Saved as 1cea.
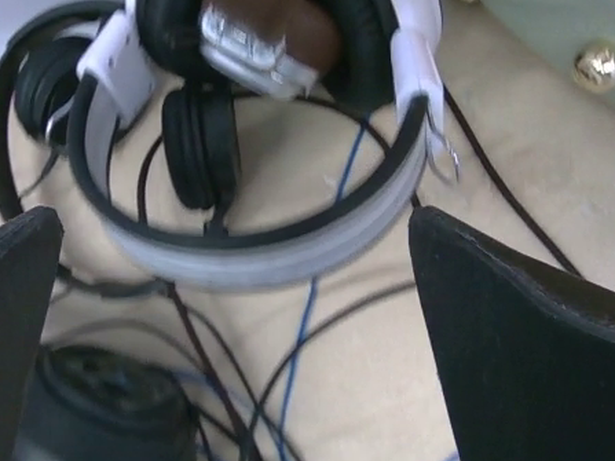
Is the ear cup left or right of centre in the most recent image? left
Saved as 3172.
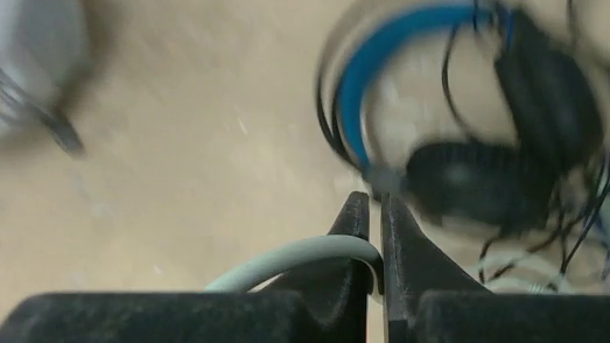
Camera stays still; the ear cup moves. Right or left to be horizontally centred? left
